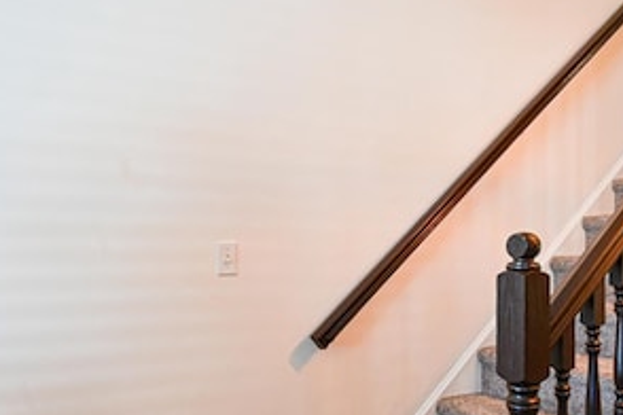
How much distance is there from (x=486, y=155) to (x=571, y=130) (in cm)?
65

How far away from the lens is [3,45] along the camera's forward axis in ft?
5.53

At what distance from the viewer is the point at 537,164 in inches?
102

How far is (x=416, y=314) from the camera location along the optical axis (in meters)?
2.23

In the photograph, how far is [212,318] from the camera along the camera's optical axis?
1874mm

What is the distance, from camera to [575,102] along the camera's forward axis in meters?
2.75

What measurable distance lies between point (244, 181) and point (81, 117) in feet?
1.64

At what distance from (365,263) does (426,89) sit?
27.9 inches

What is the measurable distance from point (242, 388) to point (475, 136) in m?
1.32

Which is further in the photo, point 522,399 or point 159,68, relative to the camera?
point 159,68

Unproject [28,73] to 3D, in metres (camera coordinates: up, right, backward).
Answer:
(0.36, -0.76, -1.71)

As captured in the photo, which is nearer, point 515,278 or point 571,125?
point 515,278

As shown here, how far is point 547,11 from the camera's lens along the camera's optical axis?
263 centimetres

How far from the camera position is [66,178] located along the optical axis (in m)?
1.73

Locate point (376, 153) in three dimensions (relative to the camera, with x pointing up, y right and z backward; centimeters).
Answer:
(19, 24, -217)

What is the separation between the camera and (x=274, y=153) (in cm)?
199

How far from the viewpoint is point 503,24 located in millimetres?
2497

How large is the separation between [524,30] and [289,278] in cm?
149

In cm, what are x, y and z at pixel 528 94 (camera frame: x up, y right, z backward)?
(47, 92, -254)

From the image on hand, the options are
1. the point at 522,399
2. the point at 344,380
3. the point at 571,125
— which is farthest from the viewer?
the point at 571,125

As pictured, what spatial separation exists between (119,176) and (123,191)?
0.04 meters

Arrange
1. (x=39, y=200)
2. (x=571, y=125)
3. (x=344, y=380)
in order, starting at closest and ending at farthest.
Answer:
(x=39, y=200), (x=344, y=380), (x=571, y=125)
